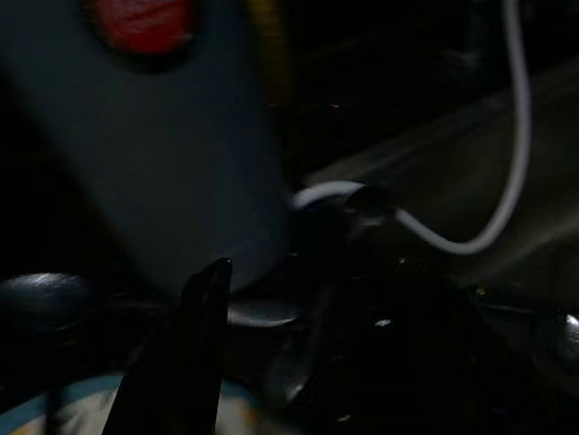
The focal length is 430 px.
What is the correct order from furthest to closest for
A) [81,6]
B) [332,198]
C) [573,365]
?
[573,365]
[332,198]
[81,6]

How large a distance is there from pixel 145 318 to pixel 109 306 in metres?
0.03

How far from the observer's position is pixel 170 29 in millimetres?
173

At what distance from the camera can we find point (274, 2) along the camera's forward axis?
330 millimetres

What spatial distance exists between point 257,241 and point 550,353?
356mm

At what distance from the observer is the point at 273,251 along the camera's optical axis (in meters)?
0.26

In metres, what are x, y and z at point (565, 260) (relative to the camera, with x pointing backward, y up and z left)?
(-0.514, -0.051, -0.329)

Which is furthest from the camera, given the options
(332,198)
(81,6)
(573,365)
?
(573,365)

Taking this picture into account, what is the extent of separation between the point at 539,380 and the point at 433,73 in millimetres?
441

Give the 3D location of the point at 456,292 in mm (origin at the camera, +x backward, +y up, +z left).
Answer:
(-90, -16, -35)

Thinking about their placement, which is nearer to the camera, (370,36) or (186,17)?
(186,17)

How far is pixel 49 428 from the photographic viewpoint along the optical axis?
19.7cm

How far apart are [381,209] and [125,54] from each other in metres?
0.20

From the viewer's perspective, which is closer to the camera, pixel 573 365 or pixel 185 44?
pixel 185 44

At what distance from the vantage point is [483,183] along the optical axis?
471 millimetres

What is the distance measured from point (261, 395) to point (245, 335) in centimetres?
4.4

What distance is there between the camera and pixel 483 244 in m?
0.43

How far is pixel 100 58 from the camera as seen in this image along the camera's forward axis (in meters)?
0.17

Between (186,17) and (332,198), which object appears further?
(332,198)

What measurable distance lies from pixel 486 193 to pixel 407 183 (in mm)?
134

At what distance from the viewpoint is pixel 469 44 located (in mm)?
473

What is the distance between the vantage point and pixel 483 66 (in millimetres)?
464

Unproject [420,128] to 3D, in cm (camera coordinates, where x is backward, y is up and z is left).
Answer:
(-41.0, 8.4, -12.3)
